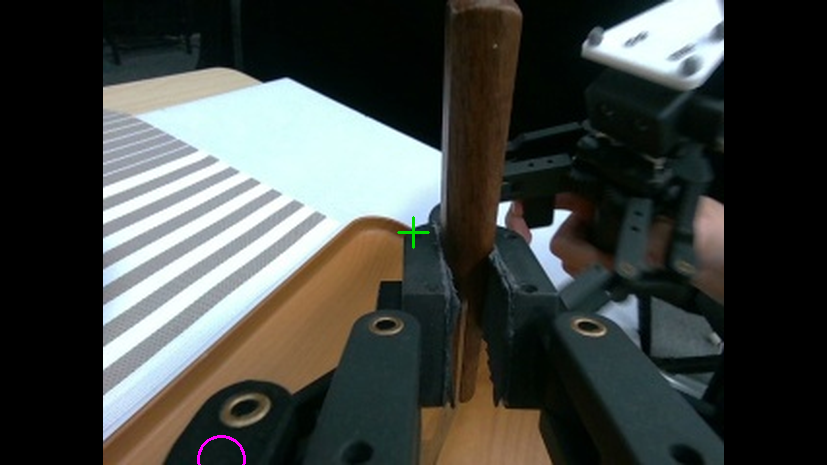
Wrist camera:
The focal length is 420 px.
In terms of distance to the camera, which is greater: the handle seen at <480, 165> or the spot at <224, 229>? The spot at <224, 229>
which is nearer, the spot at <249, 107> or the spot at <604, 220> The spot at <604, 220>
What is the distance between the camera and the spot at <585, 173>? 22.5 centimetres
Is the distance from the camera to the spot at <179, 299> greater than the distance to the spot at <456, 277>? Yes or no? Yes
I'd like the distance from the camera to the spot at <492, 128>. 7.6 centimetres
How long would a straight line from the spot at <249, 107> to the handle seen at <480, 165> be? 46.5 centimetres
